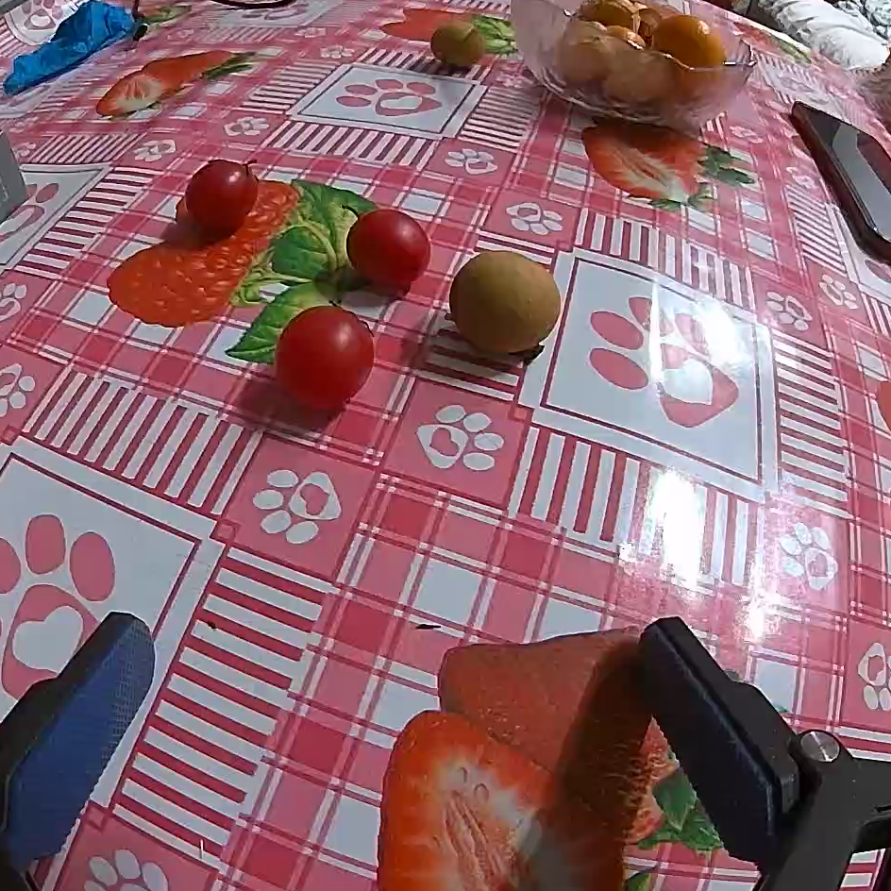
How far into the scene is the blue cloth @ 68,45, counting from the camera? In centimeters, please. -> Maybe 28.2 centimeters.
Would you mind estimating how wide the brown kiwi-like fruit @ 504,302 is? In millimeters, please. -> My estimate is 27 millimeters.
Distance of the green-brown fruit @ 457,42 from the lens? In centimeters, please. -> 23.0 centimeters.
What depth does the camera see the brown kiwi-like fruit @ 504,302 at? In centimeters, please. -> About 13.1 centimeters from the camera.
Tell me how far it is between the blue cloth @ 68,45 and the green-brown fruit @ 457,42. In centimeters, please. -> I get 27.4 centimeters.
